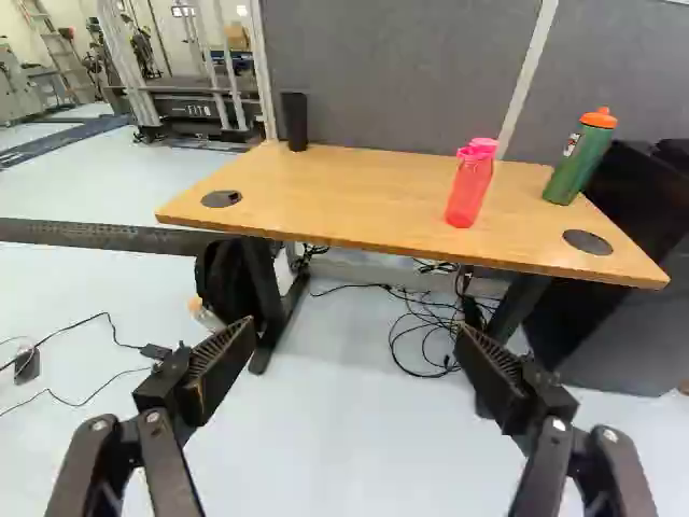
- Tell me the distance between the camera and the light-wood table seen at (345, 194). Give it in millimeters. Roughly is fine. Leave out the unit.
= 661
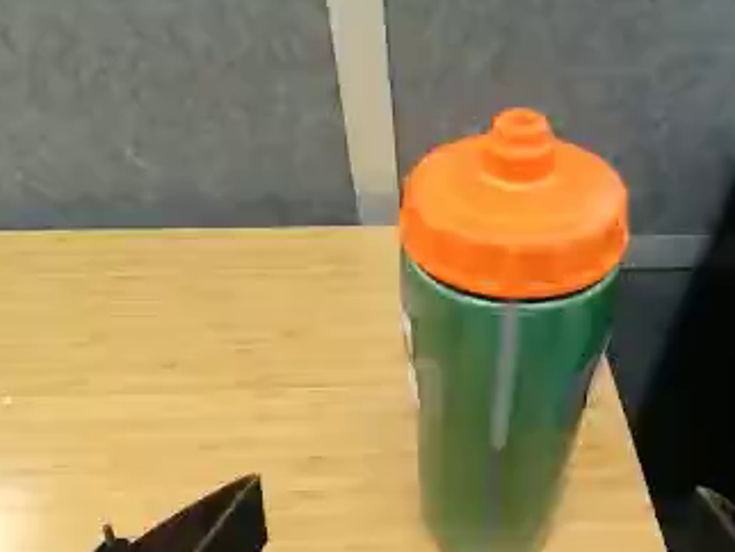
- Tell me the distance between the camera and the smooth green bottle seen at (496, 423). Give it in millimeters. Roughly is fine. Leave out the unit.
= 184
